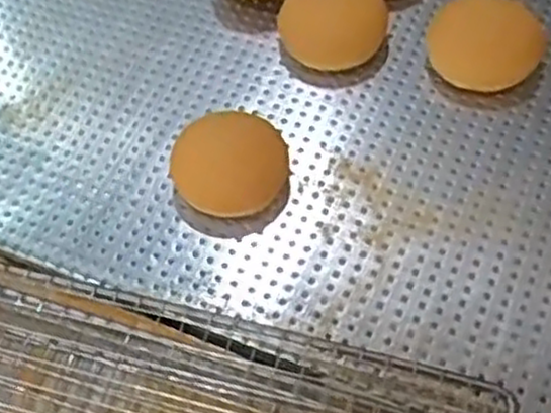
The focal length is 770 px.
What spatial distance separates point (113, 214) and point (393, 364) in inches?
10.62

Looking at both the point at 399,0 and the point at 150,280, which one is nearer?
the point at 150,280

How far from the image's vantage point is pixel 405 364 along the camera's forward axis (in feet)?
1.82

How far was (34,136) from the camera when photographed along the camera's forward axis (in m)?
0.72

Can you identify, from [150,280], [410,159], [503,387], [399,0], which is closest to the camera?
[503,387]

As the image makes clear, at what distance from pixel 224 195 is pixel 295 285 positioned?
0.340ft

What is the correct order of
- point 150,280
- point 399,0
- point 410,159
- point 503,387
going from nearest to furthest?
point 503,387 → point 150,280 → point 410,159 → point 399,0

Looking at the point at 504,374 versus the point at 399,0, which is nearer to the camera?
the point at 504,374

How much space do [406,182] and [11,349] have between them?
13.89 inches

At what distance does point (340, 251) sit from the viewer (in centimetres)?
63.3

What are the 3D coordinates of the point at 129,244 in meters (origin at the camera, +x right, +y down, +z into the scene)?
(-0.122, 0.032, 0.642)

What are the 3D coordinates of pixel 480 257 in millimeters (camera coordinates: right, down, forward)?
(164, 42, 629)

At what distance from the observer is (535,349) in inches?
22.76

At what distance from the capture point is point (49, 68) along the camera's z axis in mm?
774

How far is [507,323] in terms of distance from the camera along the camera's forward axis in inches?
23.37

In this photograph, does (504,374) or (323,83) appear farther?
(323,83)

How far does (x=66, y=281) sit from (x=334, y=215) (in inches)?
8.98

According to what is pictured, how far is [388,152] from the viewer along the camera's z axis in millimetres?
686

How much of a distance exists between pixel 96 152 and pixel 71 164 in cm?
2.6

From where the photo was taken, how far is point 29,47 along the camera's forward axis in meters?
0.79

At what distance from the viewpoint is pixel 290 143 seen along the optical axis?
70.0cm

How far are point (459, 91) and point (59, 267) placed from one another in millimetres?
388

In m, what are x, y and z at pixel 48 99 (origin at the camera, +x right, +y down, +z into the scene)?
(-0.222, -0.105, 0.750)
